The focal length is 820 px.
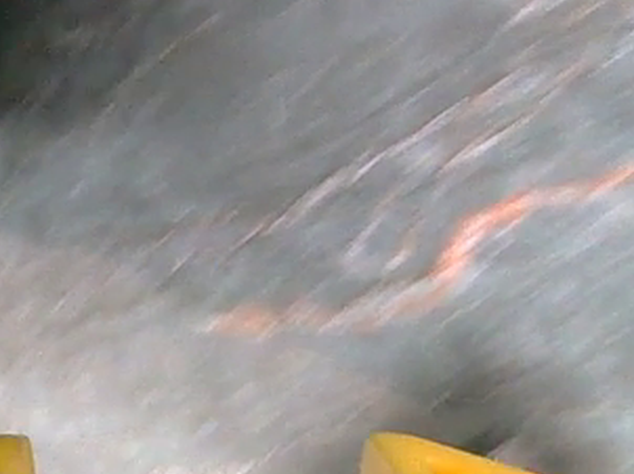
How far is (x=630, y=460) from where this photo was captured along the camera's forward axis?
21.0 cm

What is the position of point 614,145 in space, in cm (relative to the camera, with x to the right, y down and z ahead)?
(6.8, -2.2, 20.1)

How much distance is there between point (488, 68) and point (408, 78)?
22 mm

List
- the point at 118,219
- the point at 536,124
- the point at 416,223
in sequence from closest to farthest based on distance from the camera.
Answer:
the point at 536,124 → the point at 416,223 → the point at 118,219

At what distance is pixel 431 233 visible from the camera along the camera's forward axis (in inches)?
9.04

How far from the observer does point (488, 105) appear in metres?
0.216

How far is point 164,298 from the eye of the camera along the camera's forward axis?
289 mm

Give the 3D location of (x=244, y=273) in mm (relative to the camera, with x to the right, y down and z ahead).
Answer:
(-24, 12, 268)

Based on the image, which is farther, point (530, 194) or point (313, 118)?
point (313, 118)

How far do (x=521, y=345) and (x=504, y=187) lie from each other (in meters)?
0.040

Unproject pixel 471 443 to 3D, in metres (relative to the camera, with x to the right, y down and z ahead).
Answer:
(0.040, 0.055, 0.233)

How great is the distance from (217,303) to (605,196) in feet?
0.420

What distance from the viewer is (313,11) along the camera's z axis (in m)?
0.239

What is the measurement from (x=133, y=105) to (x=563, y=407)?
167 mm

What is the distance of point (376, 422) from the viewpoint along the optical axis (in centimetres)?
24.8

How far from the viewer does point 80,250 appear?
31.1 centimetres

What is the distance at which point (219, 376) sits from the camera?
0.280 metres

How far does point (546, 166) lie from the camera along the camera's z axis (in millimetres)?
210

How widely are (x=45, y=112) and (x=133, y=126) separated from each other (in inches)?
1.99

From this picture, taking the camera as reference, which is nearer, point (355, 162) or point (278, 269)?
point (355, 162)

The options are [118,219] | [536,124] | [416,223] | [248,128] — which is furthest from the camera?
[118,219]

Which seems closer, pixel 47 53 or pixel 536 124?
pixel 536 124

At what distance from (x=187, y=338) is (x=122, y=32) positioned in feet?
0.364
